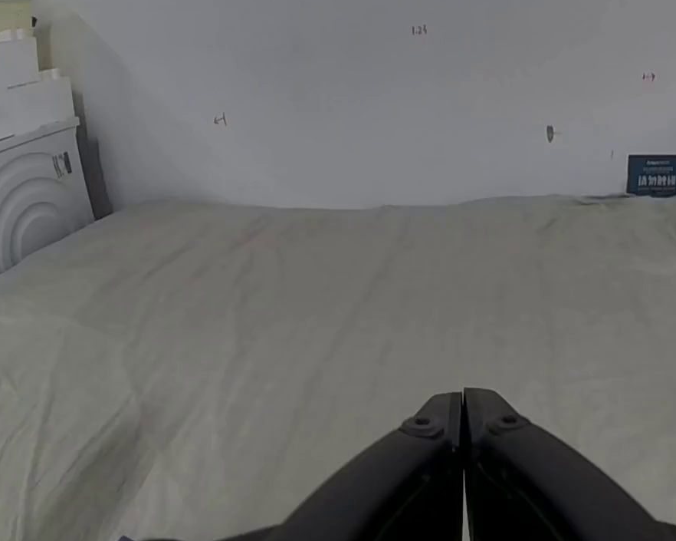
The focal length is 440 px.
I'm trying to figure out if the spot at pixel <546, 293> or the spot at pixel <146, 479> is closer to the camera. Which?
the spot at pixel <146, 479>
Depth reading at the spot at pixel <653, 325>?
49.5 cm
Give me the depth of the spot at pixel <608, 443>.
37.2 cm
What's farther from the viewpoint: the spot at pixel <557, 4> or the spot at pixel <446, 179>?
the spot at pixel <446, 179>
For this image, determine the depth of the spot at pixel <571, 108>.
94.7 cm
Based on this photo, what's the distance between the spot at pixel <608, 443> and the spot at pixel <146, 479>?
50.5 cm
